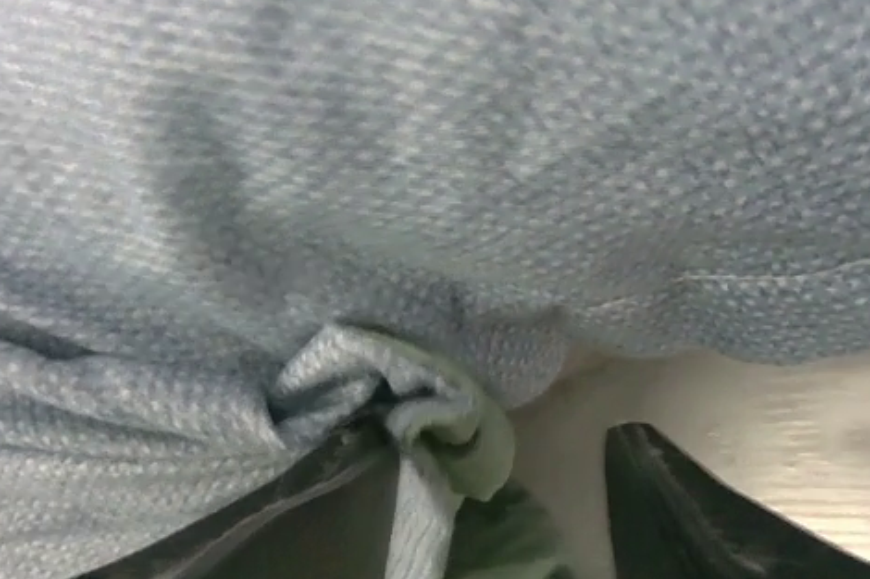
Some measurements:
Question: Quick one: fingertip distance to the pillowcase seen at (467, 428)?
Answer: 1.0 cm.

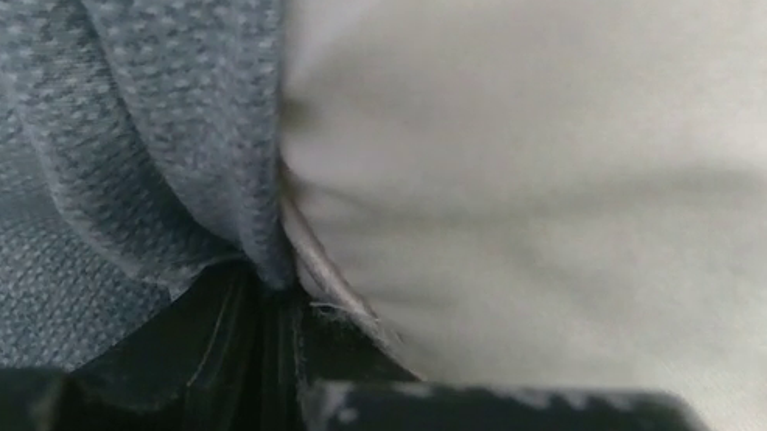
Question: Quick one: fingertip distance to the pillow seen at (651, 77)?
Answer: 8.4 cm.

